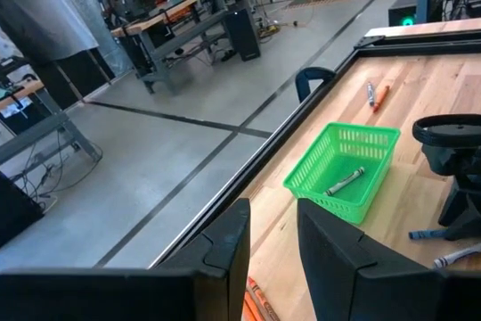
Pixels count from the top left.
To center the gripper on the green basket seen at (321, 178), go left or right?

right

What's the depth to the green basket seen at (321, 178) in centimetres?

46

